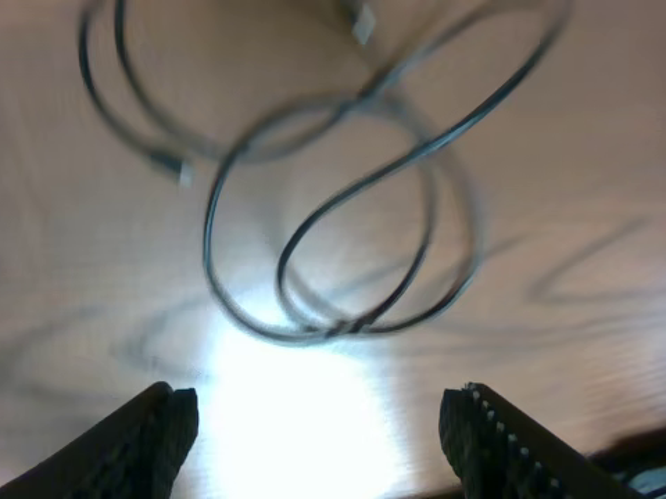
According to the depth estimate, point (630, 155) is 0.354 metres from the camera.
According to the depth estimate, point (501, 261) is 0.347 metres from the camera.
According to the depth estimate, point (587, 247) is 0.359 metres from the camera.
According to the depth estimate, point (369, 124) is 0.309 metres from the camera.
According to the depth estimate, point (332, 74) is 0.299 metres from the camera.
